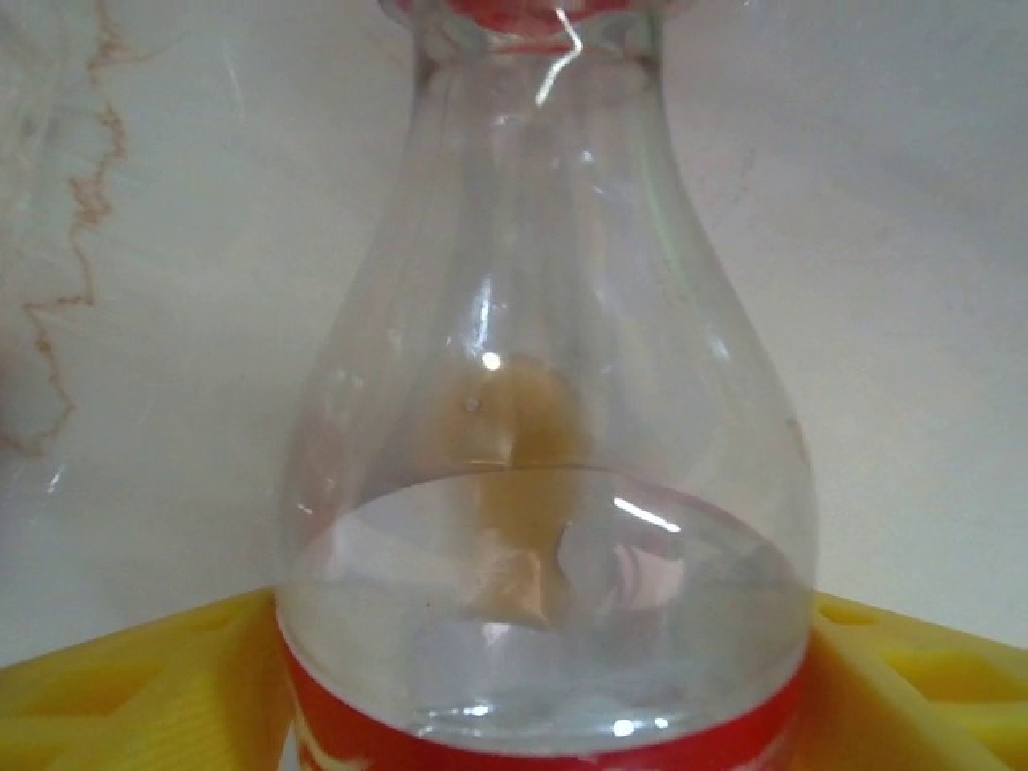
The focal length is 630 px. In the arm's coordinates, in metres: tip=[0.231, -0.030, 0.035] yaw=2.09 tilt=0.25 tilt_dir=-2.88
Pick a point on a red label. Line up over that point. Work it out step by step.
Red label: at (338, 738)
Going straight down, the gripper lands at: (518, 557)
Gap right in the image ≈ -0.021 m
Gap up in the image ≈ 0.006 m (measured parallel to the ground, though from here the point appears below the landing spot)
Image right, in the arm's axes = (cos(yaw), sin(yaw)) = (cos(2.09), sin(2.09)) = (-0.496, 0.868)
Image up, in the arm's axes = (-sin(yaw), cos(yaw)) = (-0.868, -0.496)
Move = gap right · image right + gap up · image up = -0.021 · (-0.496, 0.868) + 0.006 · (-0.868, -0.496) = (0.005, -0.021) m
New position = tip + move = (0.231, -0.030) + (0.005, -0.021) = (0.236, -0.051) m
Distance to move = √(0.005² + (-0.021)²) = 0.022 m
Lined up before moving (within 0.02 m)? 0.022 ≥ 0.02, so no
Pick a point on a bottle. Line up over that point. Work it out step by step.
Bottle: at (562, 373)
Going straight down, the gripper lands at: (518, 557)
Gap right in the image ≈ 0.008 m
Gap up in the image ≈ 0.034 m
Image right, in the arm's axes = (cos(yaw), sin(yaw)) = (cos(2.09), sin(2.09)) = (-0.496, 0.868)
Image up, in the arm's axes = (-sin(yaw), cos(yaw)) = (-0.868, -0.496)
Move = gap right · image right + gap up · image up = 0.008 · (-0.496, 0.868) + 0.034 · (-0.868, -0.496) = (-0.033, -0.010) m
New position = tip + move = (0.231, -0.030) + (-0.033, -0.010) = (0.198, -0.040) m
Distance to move = √((-0.033)² + (-0.010)²) = 0.034 m
Lined up before moving (within 0.02 m)? 0.034 ≥ 0.02, so no
